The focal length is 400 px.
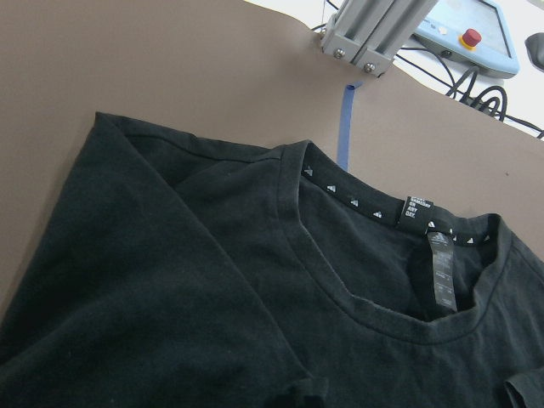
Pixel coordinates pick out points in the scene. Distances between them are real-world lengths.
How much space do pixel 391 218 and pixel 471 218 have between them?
0.267 ft

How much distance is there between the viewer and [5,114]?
23.2cm

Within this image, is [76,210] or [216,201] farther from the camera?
[216,201]

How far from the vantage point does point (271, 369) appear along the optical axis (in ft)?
0.686

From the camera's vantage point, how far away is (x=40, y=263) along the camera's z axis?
194 millimetres

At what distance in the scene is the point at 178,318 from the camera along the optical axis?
20.3cm

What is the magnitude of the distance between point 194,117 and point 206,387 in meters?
0.178

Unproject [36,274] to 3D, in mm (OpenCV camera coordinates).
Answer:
(-114, 33, 191)

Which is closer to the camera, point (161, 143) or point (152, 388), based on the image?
point (152, 388)

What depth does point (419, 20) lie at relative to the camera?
33.2cm

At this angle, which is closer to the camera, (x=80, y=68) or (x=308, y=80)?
(x=80, y=68)

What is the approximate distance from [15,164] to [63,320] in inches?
3.75

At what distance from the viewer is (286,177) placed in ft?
0.899

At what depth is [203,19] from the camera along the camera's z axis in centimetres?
33.6

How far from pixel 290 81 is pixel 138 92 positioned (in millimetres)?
129

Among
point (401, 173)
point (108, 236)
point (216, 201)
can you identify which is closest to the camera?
point (108, 236)

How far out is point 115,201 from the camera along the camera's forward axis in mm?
223

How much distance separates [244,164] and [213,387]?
14.2cm

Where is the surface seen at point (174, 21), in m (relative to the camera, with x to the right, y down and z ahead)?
(-0.080, -0.151, 0.322)

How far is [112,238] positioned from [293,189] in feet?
0.392

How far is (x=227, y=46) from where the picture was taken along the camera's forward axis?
0.332 metres

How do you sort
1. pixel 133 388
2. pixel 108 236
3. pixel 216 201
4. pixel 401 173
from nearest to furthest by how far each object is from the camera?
pixel 133 388 < pixel 108 236 < pixel 216 201 < pixel 401 173

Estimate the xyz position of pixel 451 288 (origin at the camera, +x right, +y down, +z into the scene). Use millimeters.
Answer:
(119, 55, 263)
